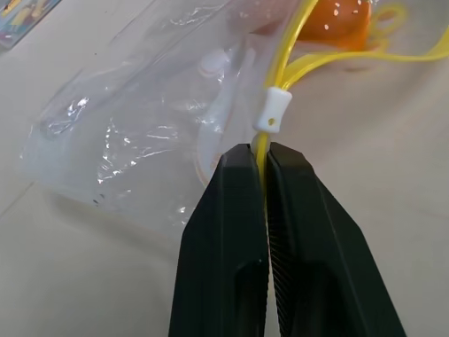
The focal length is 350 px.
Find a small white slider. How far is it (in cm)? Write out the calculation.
Position in the image: (270, 107)
Endpoints: (266, 131), (281, 89)
Size in the image = sqrt((281 - 266)^2 + (131 - 89)^2) = 45 px
Physical size ≈ 1.1 cm
Depth = focal length * physical size / size in the image = 350 * 1.1 / 45 = 8.6 cm
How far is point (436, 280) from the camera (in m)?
0.110
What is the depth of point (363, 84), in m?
0.160
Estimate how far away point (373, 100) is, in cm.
15.4
